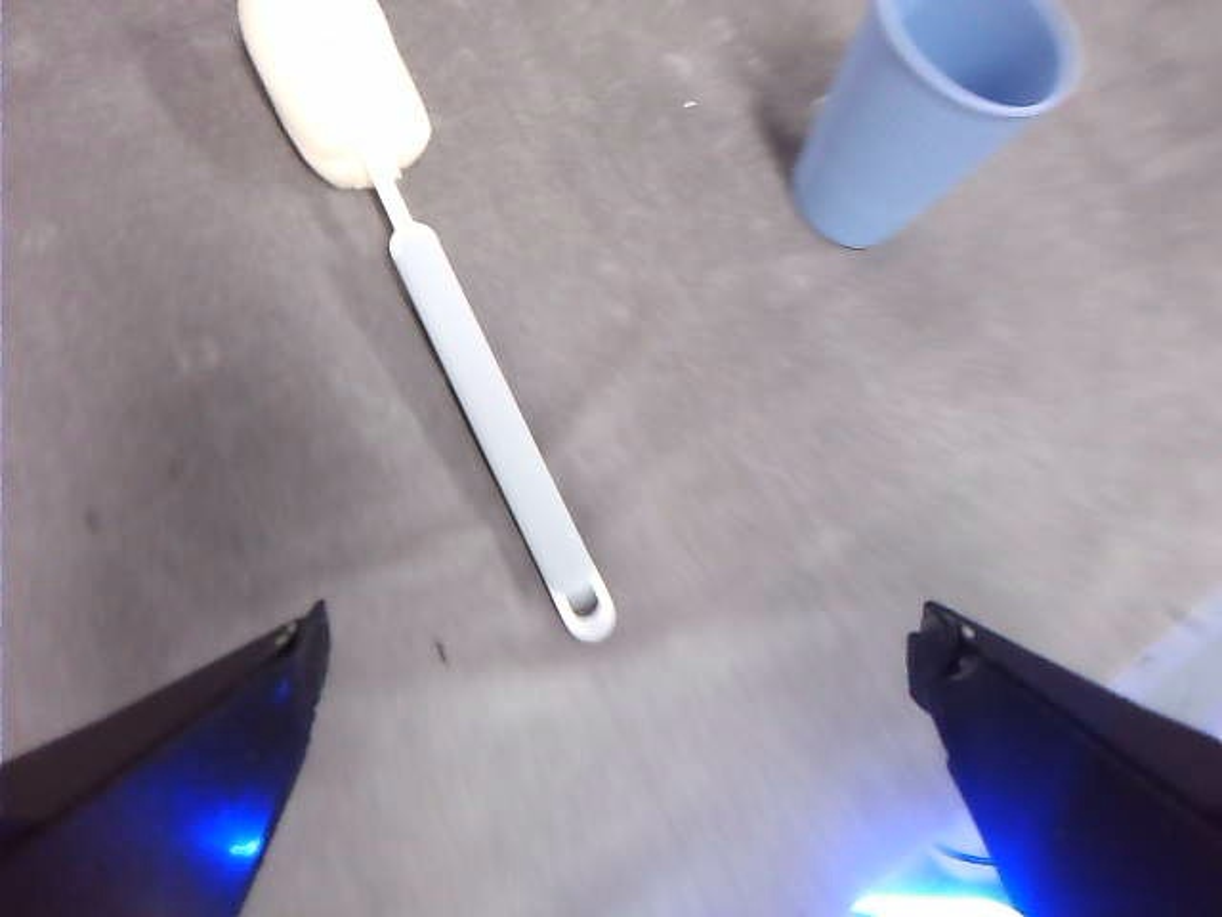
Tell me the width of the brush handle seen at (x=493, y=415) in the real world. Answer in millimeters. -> 19 millimeters.
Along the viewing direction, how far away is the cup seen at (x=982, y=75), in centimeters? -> 34.7 centimeters.
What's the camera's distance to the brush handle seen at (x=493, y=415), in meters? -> 0.318 meters.
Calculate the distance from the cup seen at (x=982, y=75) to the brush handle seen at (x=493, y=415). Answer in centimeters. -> 23.6 centimeters.
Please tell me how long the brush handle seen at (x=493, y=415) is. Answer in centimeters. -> 17.4 centimeters.
